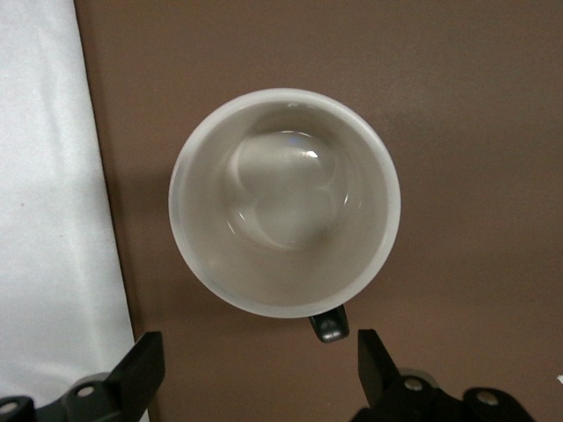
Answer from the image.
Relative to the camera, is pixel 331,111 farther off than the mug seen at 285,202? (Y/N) N
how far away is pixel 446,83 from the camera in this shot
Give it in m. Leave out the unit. 0.206
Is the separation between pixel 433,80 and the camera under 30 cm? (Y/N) Y
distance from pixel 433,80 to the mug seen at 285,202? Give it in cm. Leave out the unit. 11.8
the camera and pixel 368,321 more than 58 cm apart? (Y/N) N
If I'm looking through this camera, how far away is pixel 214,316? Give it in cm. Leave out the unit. 24.3
